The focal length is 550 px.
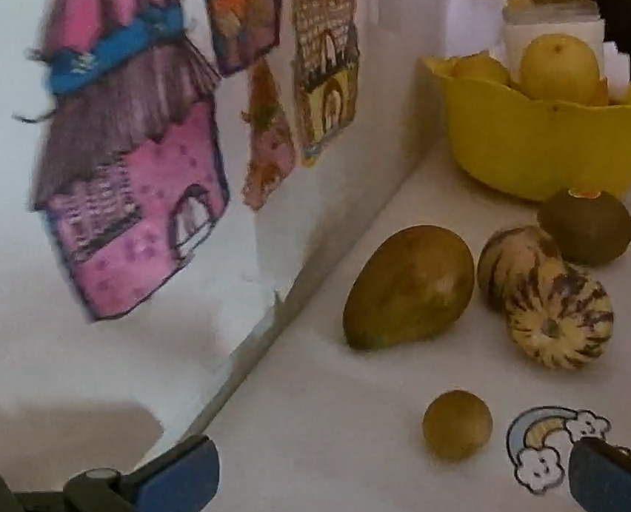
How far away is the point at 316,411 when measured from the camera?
223 mm

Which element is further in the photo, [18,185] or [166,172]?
[166,172]

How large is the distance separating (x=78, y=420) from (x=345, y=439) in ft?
0.360

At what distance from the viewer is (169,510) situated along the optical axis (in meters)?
0.106

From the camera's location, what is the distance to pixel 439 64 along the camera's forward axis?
42.4 centimetres

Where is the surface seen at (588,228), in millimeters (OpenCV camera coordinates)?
(166, -20, 308)

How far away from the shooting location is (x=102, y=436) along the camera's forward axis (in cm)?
14.6

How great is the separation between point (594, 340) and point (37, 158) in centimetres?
22.0

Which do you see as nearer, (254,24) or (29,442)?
(29,442)

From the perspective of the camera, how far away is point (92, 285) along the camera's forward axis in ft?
0.479

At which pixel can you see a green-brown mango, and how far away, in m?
(409, 288), 0.243 m

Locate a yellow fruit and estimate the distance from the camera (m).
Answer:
(560, 67), 0.310 m

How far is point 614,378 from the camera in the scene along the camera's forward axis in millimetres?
231

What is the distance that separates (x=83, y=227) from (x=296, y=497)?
0.118 m

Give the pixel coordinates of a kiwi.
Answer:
[586, 226]

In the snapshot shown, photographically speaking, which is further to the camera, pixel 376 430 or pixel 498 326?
pixel 498 326

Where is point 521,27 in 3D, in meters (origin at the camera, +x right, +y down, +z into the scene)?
(0.144, -0.171, 0.358)

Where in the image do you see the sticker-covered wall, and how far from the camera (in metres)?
[130, 129], 0.151 metres

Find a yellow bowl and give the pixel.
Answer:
[545,143]

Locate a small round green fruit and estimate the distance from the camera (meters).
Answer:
(458,426), 0.191 meters

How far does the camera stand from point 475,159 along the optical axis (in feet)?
1.334

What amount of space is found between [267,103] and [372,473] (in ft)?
0.490

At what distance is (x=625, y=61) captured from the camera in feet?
1.325
